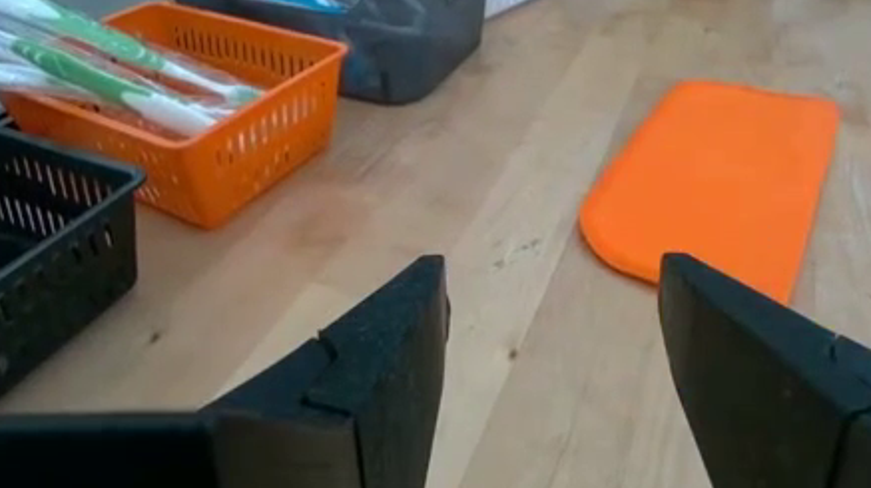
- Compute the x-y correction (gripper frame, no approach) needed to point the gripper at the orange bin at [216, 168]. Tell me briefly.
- Go 12.9 cm to the left and 4.2 cm down.
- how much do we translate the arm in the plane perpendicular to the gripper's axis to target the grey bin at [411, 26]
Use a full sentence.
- Along its own axes, the gripper should go toward the grey bin at [411, 26] by 5.6 cm to the left and 0.3 cm up.
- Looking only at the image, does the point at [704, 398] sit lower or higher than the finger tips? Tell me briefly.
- In the image, the point at [704, 398] appears lower than the finger tips.
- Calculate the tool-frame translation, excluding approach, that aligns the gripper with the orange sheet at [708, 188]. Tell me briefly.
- Go 9.8 cm to the right and 6.6 cm down.
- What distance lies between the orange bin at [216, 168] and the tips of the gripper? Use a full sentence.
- From the end effector fingertips to the orange bin at [216, 168] it is 21.3 cm.
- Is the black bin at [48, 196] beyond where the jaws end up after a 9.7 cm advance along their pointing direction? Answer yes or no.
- yes
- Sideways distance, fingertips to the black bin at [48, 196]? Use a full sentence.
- To line the gripper up with the black bin at [48, 196], it needs to move 19.5 cm to the left.
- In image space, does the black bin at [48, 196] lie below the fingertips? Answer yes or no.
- No.
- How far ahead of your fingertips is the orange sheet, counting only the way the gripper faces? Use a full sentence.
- The approach-axis offset between the TCP and the orange sheet is 20.2 cm.
